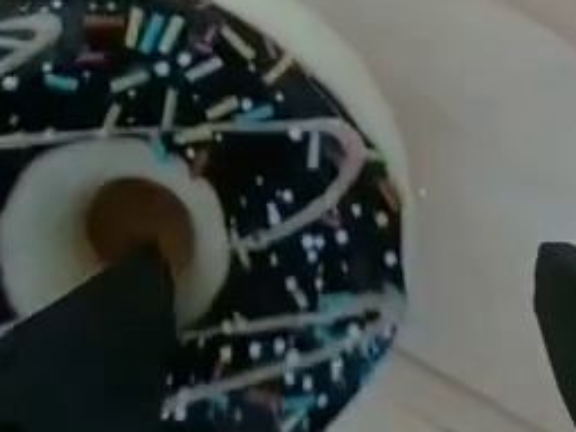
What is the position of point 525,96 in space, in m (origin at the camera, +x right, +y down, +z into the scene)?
(0.040, -0.020, 0.122)

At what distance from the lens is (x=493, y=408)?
0.453 ft

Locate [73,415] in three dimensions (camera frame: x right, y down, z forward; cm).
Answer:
(-2.0, 1.8, 7.1)

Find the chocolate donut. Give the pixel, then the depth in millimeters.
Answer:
[136, 195], 100 millimeters

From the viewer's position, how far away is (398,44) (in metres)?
0.119

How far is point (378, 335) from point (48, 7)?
0.061m

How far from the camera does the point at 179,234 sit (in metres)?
0.101

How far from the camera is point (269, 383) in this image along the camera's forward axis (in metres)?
0.104

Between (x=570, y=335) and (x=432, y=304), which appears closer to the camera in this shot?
(x=570, y=335)

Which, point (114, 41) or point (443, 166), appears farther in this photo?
point (443, 166)

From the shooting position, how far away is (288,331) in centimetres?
10.1

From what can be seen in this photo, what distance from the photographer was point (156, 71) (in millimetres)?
91

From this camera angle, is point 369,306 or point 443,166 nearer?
point 369,306

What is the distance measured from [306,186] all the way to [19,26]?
4.1cm

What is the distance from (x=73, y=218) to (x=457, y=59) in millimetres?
66

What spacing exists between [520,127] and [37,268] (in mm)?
80

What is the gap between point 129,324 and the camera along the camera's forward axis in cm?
8.6

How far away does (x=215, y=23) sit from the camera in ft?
0.298
